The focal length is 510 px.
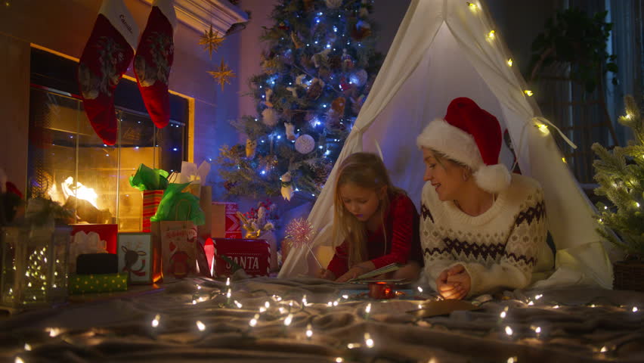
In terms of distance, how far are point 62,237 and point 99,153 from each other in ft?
4.52

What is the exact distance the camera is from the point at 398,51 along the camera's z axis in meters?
2.64

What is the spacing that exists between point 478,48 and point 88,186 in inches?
88.9

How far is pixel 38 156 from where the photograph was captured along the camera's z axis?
2.64 metres

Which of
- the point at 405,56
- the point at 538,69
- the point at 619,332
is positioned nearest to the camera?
the point at 619,332

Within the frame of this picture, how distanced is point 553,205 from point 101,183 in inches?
97.8

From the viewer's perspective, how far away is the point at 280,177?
3.63 meters

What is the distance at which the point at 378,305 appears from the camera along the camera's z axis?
171cm

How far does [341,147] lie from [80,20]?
1.78 metres

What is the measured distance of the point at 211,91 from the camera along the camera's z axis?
4215mm

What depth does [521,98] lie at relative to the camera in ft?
7.66

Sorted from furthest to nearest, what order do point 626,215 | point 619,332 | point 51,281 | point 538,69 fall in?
point 538,69
point 626,215
point 51,281
point 619,332

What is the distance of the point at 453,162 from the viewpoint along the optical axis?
2.00m

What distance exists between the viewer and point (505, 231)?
76.9 inches

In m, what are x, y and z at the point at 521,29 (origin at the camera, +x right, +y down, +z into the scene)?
(2.00, -1.53, 5.08)

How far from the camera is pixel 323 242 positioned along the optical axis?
8.84 ft

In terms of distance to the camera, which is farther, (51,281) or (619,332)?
(51,281)

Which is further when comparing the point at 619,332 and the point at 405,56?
the point at 405,56

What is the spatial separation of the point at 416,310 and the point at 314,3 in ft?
8.53

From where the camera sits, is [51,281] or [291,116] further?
[291,116]

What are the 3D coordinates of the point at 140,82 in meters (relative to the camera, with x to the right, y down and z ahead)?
(-1.03, -0.57, 2.90)

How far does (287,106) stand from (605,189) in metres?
2.10

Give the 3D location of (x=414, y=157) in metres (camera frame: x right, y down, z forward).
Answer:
(0.54, -0.14, 2.96)
